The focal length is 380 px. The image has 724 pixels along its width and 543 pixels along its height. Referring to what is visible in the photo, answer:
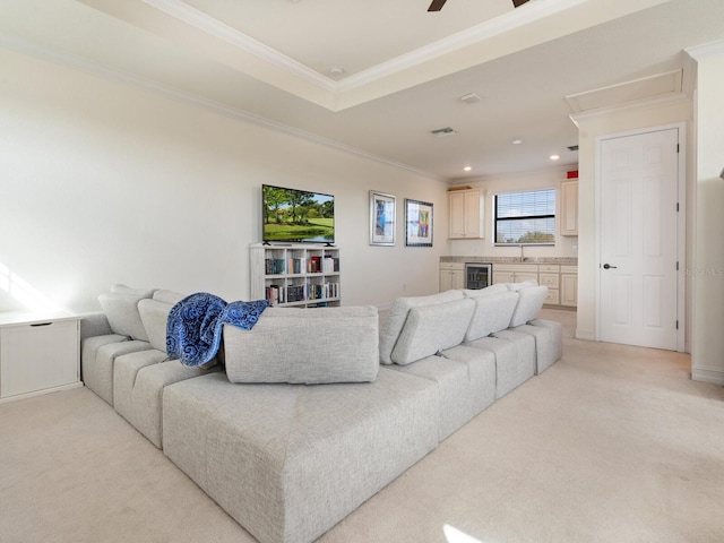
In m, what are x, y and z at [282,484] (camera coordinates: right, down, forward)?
(-0.26, 0.70, 1.25)

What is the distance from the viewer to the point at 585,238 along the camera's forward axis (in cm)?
460

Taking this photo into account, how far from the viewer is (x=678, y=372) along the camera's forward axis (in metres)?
3.37

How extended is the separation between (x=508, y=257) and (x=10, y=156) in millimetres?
7675

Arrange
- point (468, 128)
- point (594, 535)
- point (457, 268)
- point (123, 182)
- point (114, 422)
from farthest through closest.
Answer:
point (457, 268) > point (468, 128) > point (123, 182) > point (114, 422) > point (594, 535)

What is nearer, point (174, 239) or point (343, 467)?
point (343, 467)

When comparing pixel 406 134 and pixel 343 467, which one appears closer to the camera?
pixel 343 467

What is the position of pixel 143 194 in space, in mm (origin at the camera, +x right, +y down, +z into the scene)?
(-2202, -779, 3848)

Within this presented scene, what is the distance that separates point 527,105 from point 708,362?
306 cm

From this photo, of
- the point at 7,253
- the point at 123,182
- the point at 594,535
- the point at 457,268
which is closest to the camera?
the point at 594,535

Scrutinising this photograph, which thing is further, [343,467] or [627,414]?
[627,414]

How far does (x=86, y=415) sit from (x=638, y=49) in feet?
16.3

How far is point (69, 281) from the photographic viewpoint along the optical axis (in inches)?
134

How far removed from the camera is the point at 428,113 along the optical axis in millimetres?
4625

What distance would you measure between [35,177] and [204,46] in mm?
1784

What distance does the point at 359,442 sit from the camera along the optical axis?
4.93 feet

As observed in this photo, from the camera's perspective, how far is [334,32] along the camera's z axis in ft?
11.2

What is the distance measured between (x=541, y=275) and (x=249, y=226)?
543cm

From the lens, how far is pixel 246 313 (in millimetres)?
1855

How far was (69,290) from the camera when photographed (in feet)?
11.2

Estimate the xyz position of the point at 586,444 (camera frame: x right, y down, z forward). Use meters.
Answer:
(1.23, 0.95, 2.10)

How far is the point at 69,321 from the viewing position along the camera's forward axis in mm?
2949

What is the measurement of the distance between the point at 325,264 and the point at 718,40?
176 inches
